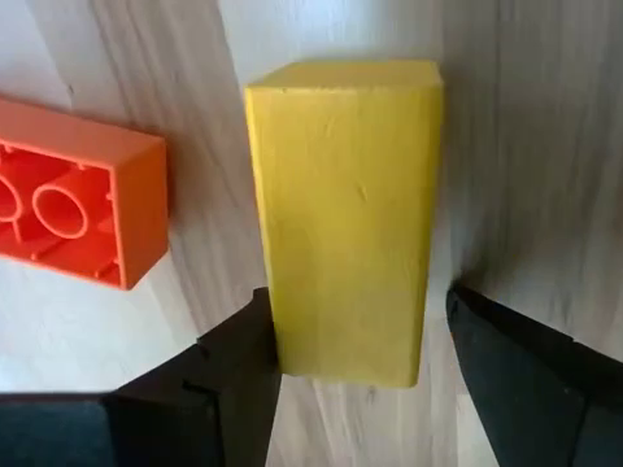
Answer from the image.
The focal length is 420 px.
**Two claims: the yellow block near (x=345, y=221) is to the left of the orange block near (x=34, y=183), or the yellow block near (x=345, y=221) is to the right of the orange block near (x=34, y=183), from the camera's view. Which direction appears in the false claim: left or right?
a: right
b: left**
b

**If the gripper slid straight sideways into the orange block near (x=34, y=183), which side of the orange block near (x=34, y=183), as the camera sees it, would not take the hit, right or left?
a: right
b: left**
b

